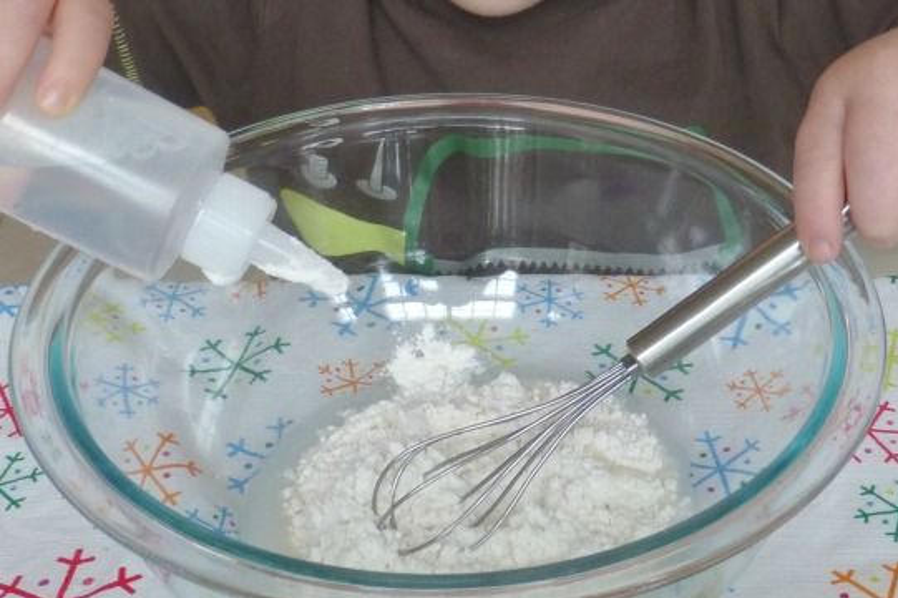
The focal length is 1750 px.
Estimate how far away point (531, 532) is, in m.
0.512
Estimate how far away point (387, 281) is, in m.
0.622
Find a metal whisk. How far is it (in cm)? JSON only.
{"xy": [581, 399], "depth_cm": 51.1}
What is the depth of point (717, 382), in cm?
57.1
